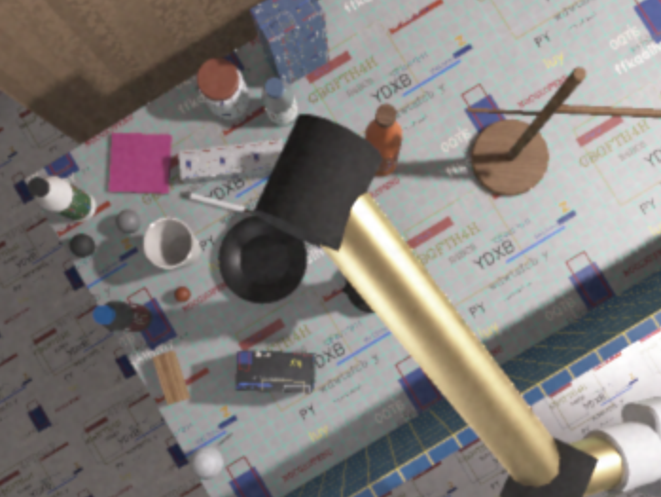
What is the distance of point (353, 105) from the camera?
114.4 cm

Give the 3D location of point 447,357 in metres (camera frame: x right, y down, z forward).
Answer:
(0.098, 0.091, 0.504)

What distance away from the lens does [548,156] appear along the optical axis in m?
1.10

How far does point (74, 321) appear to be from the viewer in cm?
178.4

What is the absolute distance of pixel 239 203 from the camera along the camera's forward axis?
1.13 metres

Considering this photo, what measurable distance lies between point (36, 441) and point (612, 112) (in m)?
1.68

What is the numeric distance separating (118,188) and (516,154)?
701 millimetres

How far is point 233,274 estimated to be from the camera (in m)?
1.10

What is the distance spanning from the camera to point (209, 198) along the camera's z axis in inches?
44.22

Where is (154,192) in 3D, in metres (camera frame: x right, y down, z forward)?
(-0.316, -0.097, 1.130)

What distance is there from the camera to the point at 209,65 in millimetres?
1067

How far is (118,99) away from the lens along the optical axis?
5.454 feet

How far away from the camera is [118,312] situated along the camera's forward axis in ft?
3.20

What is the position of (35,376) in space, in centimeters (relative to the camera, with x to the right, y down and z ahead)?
(-85.4, 37.2, 176.6)

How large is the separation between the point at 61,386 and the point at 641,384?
1650 mm

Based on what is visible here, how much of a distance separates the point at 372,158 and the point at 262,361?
62.0 cm
